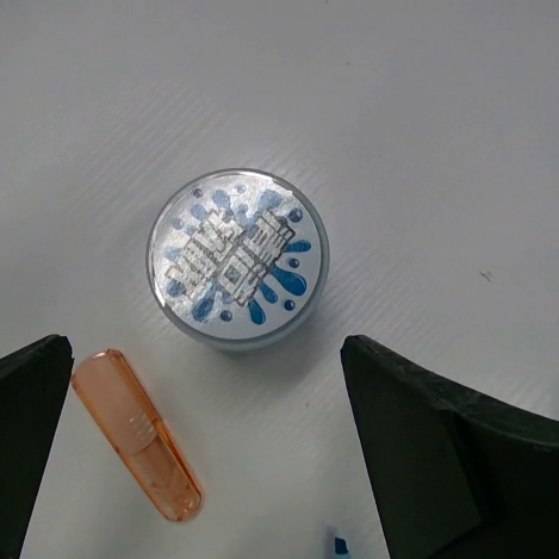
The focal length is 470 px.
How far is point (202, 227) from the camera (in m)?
0.17
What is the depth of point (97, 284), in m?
0.23
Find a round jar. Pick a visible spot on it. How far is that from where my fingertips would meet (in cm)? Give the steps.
Where the fingertips would meet: pixel (204, 343), depth ≈ 14.9 cm
Round jar: pixel (238, 255), depth ≈ 16.8 cm
Ahead = object depth − fingertip depth = 16.8 − 14.9 = 1.9 cm
Right of the fingertips ≈ 1.2 cm
Down from the fingertips ≈ -3.0 cm
Distance = √(ahead² + right² + down²) = √(1.9² + 1.2² + (-3.0)²) = 3.7 cm
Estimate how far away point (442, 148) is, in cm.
22.7
